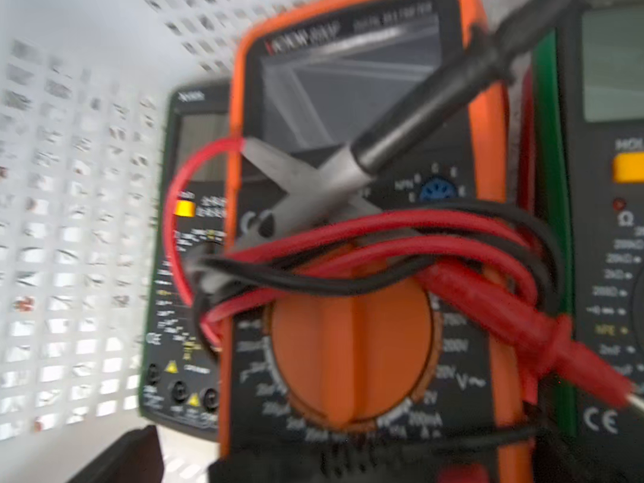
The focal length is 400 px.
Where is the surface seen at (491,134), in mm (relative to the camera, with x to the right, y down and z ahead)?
(46, -27, 103)

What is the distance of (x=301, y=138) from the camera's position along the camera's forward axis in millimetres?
126

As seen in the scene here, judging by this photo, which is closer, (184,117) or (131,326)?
(184,117)

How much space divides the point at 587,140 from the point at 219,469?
0.13m

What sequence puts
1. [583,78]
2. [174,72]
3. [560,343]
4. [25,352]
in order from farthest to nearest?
1. [174,72]
2. [25,352]
3. [583,78]
4. [560,343]

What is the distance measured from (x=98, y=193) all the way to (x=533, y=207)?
219 millimetres

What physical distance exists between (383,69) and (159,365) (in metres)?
0.18

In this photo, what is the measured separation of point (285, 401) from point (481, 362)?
5.4 centimetres

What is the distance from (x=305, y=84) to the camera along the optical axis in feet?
0.42

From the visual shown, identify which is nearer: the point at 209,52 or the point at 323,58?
the point at 323,58

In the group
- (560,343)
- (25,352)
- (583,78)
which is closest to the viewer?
(560,343)

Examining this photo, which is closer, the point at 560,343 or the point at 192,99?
the point at 560,343

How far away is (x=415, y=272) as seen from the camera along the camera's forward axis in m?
0.10

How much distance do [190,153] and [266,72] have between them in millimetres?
101

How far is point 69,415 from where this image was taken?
0.22 metres

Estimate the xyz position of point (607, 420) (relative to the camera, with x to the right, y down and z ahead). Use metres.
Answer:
(0.075, 0.044, 0.101)

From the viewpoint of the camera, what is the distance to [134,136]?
24.4cm

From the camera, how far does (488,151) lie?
0.335 feet

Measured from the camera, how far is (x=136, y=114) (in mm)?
244

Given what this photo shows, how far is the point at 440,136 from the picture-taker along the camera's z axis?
0.350 feet

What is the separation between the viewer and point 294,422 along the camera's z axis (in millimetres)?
112

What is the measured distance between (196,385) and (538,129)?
185 mm

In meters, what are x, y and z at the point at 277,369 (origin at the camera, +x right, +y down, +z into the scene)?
(-0.012, 0.034, 0.116)
